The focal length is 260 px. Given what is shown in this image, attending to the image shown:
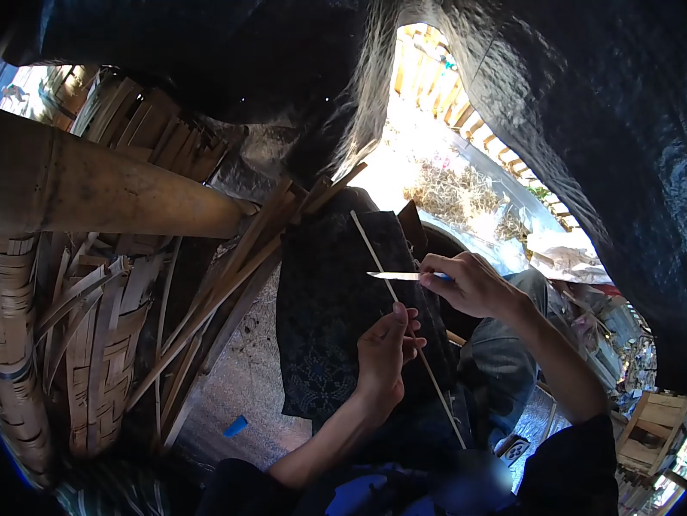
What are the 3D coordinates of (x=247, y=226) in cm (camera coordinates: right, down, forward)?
(-17.8, -5.6, 46.0)

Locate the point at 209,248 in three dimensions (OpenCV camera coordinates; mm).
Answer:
(-319, -19, 570)

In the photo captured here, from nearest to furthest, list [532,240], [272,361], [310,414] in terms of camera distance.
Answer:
[310,414] → [272,361] → [532,240]

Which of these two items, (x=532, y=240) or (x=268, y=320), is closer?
(x=268, y=320)

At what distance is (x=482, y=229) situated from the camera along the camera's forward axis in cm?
101.4

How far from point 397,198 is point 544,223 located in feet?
2.420

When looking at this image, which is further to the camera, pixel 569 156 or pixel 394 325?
pixel 569 156

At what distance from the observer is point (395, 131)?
3.421 ft

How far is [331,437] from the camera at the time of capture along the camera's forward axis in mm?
256

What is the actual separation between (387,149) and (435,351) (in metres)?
0.921

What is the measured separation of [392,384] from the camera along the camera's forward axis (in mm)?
270

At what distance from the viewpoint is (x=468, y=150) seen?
3.207ft

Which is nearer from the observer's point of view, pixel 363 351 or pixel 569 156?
pixel 363 351

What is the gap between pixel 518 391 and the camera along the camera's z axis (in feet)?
1.121

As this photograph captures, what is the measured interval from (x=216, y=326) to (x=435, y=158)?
100.3 cm

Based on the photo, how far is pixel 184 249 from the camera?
53.5 centimetres

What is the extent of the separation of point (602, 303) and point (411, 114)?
4.933 ft

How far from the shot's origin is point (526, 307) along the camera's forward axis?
26.9 cm

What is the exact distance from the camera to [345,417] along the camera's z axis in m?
0.259

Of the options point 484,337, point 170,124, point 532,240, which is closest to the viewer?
point 170,124

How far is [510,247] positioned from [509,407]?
2.970ft

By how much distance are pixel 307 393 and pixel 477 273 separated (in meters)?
0.291

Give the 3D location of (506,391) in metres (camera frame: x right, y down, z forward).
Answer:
(0.270, 0.231, 0.340)
